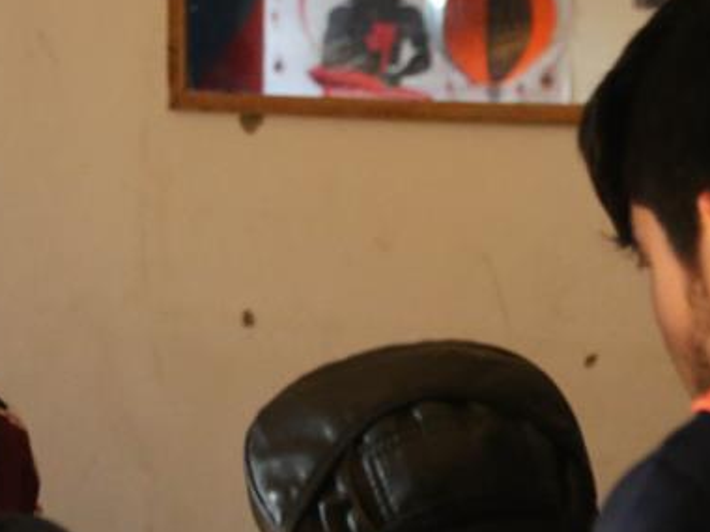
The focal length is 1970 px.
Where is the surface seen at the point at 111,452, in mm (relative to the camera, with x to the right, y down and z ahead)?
(-523, 401, 4209)

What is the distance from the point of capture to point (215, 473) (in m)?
4.11

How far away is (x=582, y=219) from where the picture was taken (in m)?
3.75

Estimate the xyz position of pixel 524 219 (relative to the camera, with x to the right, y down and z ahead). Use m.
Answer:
(0.32, -0.09, 3.79)

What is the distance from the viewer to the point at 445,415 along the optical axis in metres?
1.20

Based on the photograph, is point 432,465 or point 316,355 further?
point 316,355

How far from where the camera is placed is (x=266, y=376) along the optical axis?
4046 millimetres

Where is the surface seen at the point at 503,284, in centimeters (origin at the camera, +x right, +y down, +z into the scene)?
(29, 4, 382)

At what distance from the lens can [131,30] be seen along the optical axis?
4.08m

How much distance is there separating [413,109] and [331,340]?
0.51m

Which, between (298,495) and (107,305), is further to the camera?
(107,305)

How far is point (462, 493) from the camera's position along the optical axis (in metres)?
1.16

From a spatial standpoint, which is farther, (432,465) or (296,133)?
(296,133)

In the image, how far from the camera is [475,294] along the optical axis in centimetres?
384

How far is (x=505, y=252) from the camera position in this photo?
12.5 feet

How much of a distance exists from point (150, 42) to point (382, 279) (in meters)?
0.70

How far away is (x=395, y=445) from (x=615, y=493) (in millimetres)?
231

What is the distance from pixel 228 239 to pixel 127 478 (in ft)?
1.90

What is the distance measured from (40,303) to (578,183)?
123 cm

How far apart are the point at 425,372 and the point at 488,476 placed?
0.09 m

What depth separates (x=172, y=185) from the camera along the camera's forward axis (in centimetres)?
408
